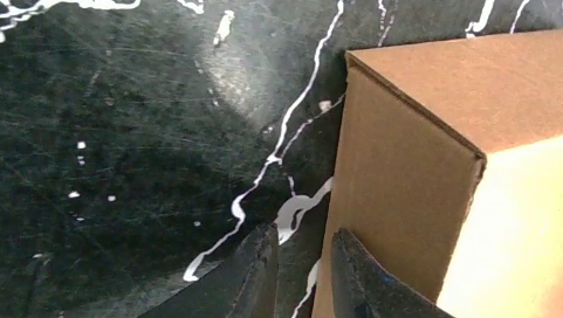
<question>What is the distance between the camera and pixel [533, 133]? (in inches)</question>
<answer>about 4.0 inches</answer>
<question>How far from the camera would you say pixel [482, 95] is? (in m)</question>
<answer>about 0.116 metres</answer>
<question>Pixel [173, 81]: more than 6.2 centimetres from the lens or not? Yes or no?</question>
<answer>yes</answer>
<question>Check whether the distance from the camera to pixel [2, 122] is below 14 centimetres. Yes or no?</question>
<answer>yes</answer>
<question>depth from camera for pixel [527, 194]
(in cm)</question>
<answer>about 10.8 centimetres</answer>
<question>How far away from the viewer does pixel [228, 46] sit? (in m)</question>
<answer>about 0.114 metres</answer>
